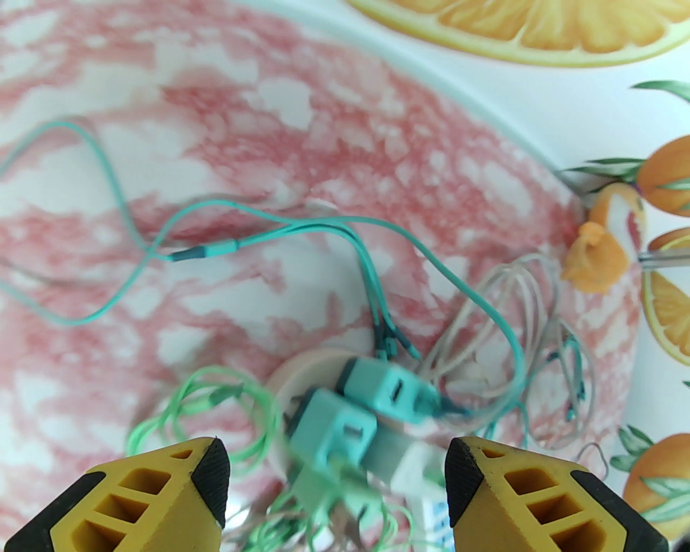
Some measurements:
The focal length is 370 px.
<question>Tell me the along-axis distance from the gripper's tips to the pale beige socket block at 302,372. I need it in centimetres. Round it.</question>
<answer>10 cm</answer>
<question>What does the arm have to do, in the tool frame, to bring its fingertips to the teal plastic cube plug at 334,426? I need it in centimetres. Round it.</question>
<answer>1 cm to the right, 6 cm down and 6 cm forward</answer>
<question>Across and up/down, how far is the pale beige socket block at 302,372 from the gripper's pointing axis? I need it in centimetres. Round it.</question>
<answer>1 cm to the left and 6 cm down</answer>
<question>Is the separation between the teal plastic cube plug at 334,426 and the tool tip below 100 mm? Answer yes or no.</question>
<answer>Yes</answer>
